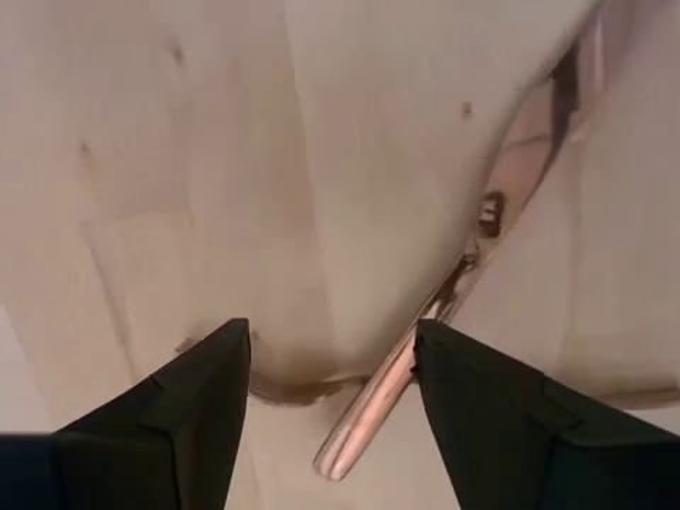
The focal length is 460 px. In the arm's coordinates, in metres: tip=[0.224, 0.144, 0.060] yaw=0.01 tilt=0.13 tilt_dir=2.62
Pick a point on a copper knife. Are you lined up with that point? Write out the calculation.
Copper knife: at (387, 397)
Where the gripper would land: (346, 257)
Offset right in the picture ~ 0.018 m
Offset up in the picture ~ -0.057 m
Picture right, in the arm's axes = (cos(yaw), sin(yaw)) = (cos(0.01), sin(0.01)) = (1.000, 0.010)
Picture up, in the arm's axes = (-sin(yaw), cos(yaw)) = (-0.010, 1.000)
Move = offset right * picture right + offset up * picture up = 0.018 * (1.000, 0.010) + (-0.057) * (-0.010, 1.000) = (0.019, -0.057) m
New position = tip + move = (0.224, 0.144) + (0.019, -0.057) = (0.243, 0.087) m
Distance to move = sqrt(0.019**2 + (-0.057)**2) = 0.060 m
Lined up (within 0.02 m)? 0.060 >= 0.02, so no
